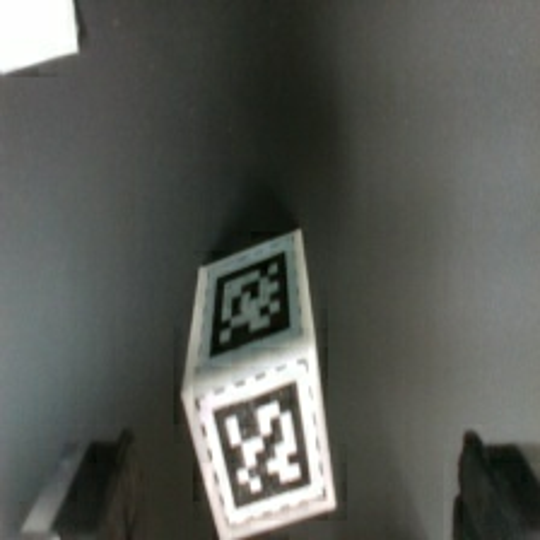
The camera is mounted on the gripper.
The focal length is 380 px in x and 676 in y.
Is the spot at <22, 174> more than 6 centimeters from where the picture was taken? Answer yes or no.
Yes.
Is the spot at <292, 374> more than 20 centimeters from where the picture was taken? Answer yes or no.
No.
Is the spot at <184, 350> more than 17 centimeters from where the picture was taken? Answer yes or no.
No.
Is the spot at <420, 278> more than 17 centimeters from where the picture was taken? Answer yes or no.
No.
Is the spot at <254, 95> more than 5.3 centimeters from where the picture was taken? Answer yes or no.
Yes.
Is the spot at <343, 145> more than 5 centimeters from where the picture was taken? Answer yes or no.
Yes.
